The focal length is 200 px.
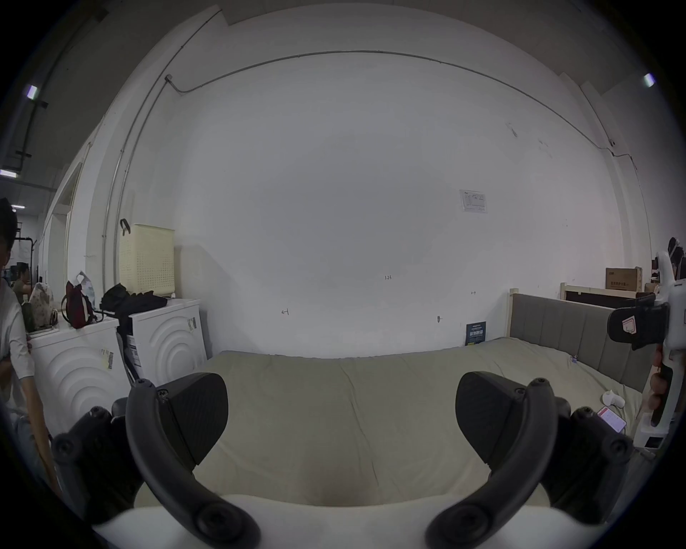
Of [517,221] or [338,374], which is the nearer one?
[338,374]

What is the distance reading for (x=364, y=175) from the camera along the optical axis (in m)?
1.194

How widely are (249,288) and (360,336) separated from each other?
773 mm

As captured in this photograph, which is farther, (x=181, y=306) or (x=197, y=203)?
(x=197, y=203)

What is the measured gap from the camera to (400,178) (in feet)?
3.900

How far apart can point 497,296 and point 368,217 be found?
107.4 cm

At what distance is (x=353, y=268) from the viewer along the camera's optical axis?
1209mm

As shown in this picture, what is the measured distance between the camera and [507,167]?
44.59 inches

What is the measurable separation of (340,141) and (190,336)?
62.72 inches

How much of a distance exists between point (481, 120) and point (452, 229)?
1.118 meters

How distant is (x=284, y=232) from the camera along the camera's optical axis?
3.981ft

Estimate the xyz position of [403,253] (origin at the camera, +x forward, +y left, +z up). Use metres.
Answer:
(1.200, -0.366, 0.133)

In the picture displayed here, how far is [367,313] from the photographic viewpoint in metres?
1.210

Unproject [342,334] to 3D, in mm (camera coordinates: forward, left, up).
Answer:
(1214, 7, -361)

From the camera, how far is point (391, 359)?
42.19 inches

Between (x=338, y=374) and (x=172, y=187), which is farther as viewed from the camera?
(x=172, y=187)

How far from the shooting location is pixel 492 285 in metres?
1.182

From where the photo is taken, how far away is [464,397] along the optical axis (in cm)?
7.3

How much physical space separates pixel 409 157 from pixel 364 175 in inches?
13.66

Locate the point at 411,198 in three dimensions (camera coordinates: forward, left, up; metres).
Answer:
(1.191, -0.434, 0.487)

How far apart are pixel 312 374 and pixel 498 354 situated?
1042 mm
